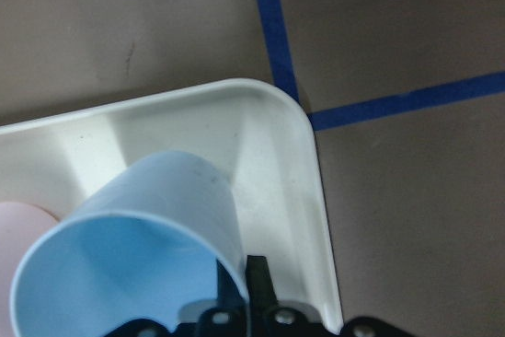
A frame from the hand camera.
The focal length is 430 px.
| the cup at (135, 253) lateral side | Left. |
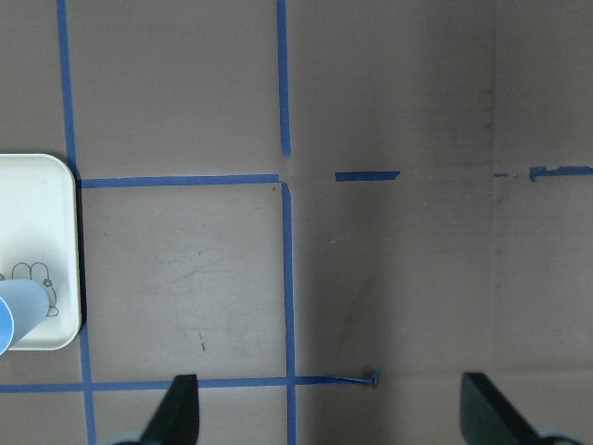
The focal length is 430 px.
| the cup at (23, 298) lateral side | Left. |
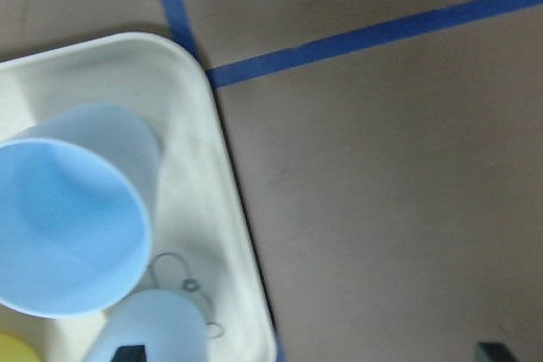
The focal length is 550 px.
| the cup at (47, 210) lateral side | Left. |
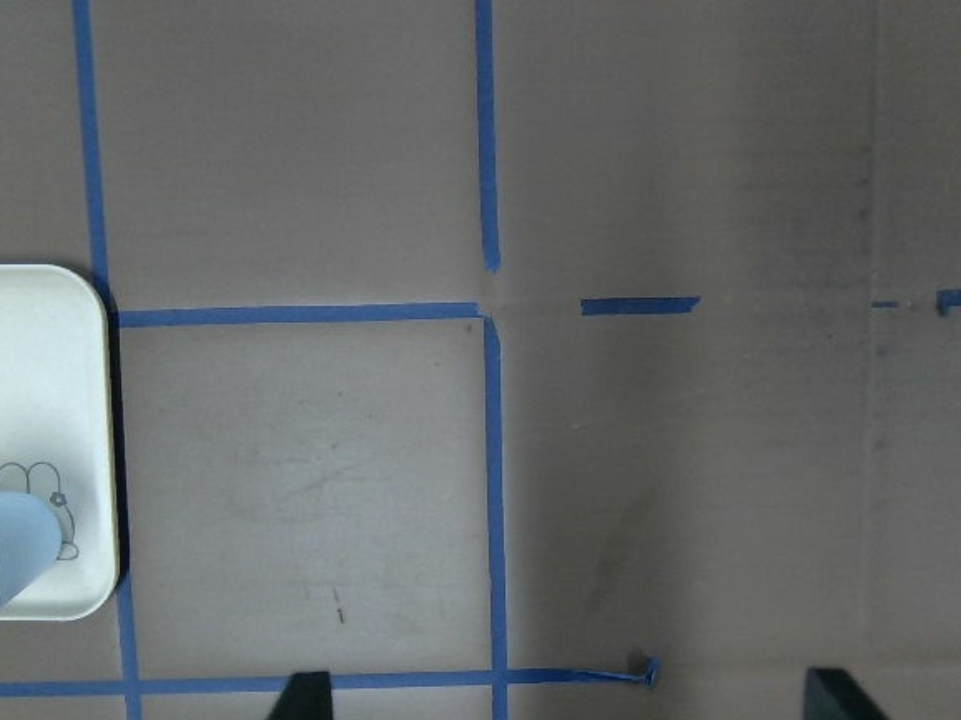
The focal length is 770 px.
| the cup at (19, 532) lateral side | Left. |
